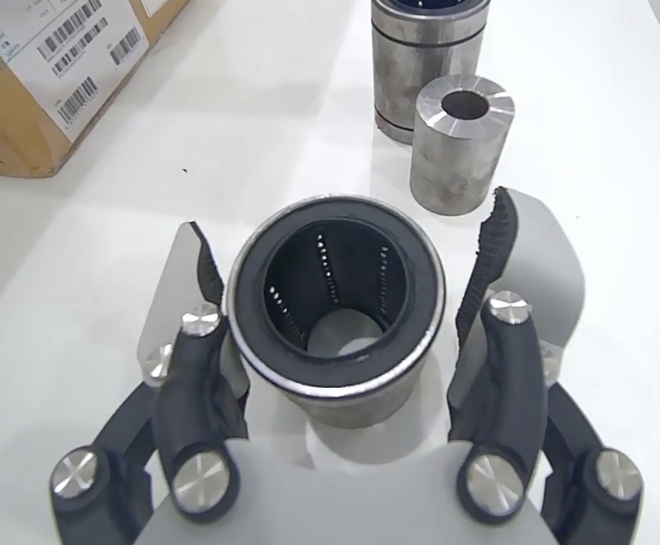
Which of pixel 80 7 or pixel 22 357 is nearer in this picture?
pixel 22 357

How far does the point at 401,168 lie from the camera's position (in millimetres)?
190

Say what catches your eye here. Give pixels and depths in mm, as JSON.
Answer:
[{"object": "upright bearing", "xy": [336, 309], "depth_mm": 150}, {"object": "short steel sleeve", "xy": [462, 146], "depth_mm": 135}, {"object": "taller bearing", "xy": [429, 45], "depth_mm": 144}, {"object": "table", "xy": [266, 5], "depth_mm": 284}]

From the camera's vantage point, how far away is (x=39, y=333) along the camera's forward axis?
174mm

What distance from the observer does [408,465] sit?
0.06 meters

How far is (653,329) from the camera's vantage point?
5.41 inches

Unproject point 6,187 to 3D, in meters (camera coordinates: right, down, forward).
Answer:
(-0.182, -0.047, 0.219)

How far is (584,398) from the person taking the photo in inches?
5.20

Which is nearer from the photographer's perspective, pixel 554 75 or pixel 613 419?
pixel 613 419

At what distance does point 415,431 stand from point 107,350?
12.4cm

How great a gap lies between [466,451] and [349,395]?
1.22 inches

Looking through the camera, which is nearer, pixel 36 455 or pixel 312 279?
pixel 312 279

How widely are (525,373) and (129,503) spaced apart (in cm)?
7.7

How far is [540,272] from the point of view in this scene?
3.45 inches

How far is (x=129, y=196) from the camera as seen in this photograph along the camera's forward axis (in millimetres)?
205

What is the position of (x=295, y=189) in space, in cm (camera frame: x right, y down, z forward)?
(-1.9, -4.2, 19.3)

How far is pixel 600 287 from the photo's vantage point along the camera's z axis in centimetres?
14.8

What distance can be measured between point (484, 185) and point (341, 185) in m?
0.07
